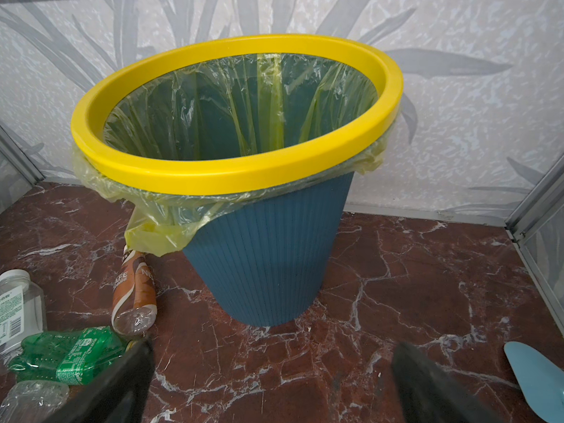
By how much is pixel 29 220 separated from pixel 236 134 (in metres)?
0.568

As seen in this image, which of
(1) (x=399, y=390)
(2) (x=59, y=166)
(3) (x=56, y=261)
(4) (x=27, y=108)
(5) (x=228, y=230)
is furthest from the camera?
(2) (x=59, y=166)

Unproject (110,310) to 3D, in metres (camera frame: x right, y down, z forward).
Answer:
(-0.288, 0.156, 0.390)

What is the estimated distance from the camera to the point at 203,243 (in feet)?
0.678

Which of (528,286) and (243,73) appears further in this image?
(528,286)

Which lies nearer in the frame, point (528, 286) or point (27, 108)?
point (528, 286)

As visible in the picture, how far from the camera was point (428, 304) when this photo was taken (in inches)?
15.12

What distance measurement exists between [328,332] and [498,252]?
0.333m

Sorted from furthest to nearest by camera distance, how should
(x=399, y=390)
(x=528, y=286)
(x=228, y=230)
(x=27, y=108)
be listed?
(x=27, y=108), (x=528, y=286), (x=228, y=230), (x=399, y=390)

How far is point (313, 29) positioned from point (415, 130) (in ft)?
0.760

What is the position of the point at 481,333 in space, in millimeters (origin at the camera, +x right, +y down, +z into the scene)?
(280, 161, 355)

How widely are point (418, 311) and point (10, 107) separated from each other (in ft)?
3.059

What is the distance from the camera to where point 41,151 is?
0.616 m

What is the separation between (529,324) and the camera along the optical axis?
0.362 metres

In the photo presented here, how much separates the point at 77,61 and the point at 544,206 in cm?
89.3

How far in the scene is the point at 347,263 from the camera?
1.429 feet

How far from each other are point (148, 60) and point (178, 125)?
0.227 feet

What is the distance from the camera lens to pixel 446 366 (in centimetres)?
32.9

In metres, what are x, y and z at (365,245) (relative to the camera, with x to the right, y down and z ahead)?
(0.153, 0.061, 0.459)

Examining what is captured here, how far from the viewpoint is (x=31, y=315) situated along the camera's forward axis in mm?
351

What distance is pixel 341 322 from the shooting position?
369mm

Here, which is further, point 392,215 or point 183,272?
point 392,215

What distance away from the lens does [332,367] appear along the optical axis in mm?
330
